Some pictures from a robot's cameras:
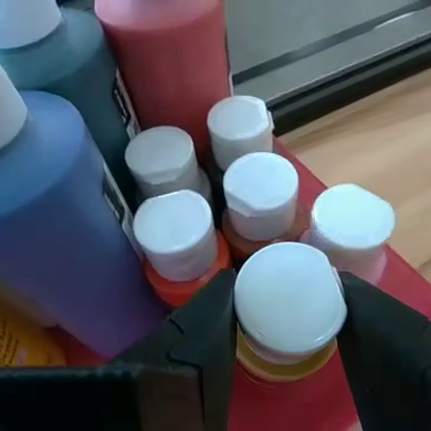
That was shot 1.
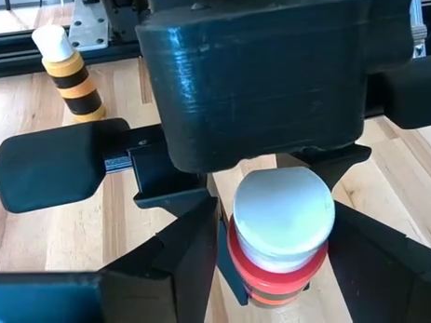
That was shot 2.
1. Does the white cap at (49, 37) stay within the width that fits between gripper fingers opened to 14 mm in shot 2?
No
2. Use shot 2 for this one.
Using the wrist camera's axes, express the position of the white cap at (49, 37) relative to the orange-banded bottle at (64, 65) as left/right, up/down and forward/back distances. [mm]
Left 4 mm, up 20 mm and back 16 mm
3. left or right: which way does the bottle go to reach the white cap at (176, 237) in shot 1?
Right
